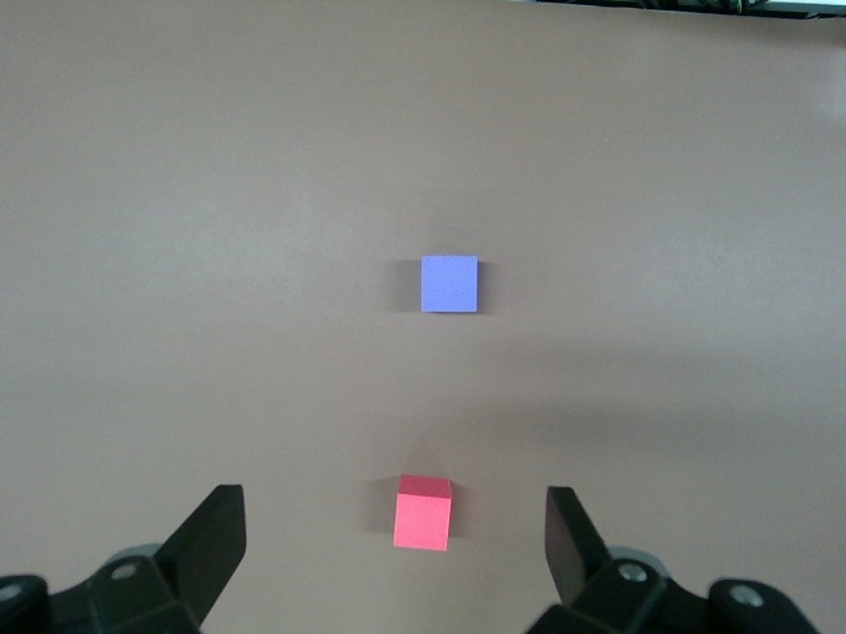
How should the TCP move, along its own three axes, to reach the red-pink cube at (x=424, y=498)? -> 0.007 m right, then 0.170 m down, then 0.394 m forward
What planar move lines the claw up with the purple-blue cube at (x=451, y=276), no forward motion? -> 0.036 m right, then 0.077 m up
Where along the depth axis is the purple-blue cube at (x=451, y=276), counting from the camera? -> 0.555 m
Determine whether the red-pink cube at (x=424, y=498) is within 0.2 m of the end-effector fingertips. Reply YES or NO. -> NO
